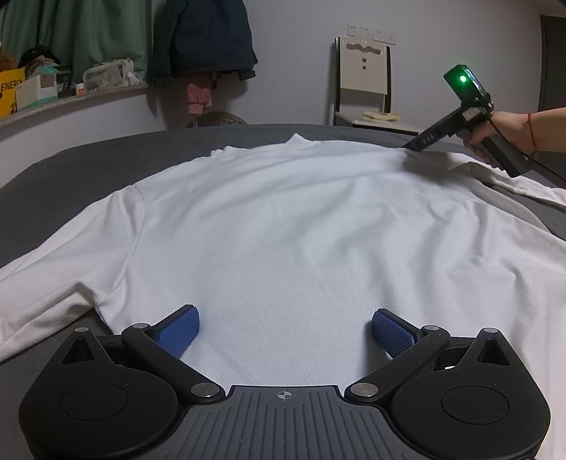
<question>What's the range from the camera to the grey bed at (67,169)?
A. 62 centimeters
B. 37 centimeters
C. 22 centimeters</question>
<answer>B. 37 centimeters</answer>
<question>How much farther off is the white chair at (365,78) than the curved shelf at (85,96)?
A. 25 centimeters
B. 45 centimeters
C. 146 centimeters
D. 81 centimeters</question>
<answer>D. 81 centimeters</answer>
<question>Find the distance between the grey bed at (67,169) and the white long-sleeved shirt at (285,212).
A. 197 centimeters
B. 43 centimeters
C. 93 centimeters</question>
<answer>B. 43 centimeters</answer>
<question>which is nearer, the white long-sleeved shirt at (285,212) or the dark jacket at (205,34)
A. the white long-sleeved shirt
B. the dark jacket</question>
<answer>A. the white long-sleeved shirt</answer>
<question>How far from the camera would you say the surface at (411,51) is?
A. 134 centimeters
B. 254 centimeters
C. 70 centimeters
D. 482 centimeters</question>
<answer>A. 134 centimeters</answer>
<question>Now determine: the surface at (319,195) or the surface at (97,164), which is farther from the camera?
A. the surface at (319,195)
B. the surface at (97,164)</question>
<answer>B. the surface at (97,164)</answer>
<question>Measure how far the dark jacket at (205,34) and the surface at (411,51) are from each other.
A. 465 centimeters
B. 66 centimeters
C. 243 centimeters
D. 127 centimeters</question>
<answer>D. 127 centimeters</answer>
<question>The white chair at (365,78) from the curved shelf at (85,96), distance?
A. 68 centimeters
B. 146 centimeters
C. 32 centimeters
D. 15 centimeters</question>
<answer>B. 146 centimeters</answer>
